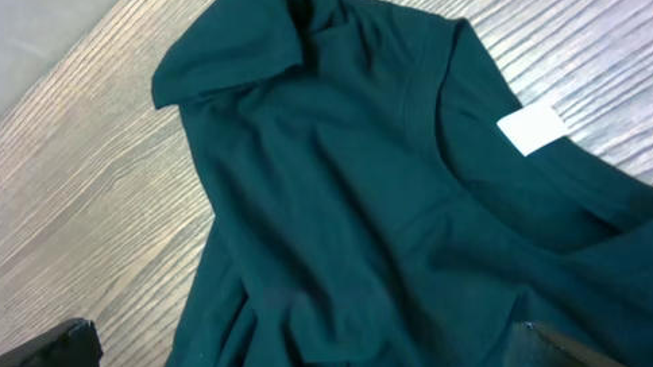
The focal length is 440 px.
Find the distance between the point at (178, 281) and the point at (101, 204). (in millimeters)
About 119 mm.

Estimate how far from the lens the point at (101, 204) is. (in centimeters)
That's 41.4 cm.

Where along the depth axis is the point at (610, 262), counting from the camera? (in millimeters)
Its depth is about 262 mm.

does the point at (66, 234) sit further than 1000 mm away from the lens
No.

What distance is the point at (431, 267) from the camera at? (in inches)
Somewhere near 11.9 in.

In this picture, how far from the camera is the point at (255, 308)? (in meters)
The depth is 0.315 m.

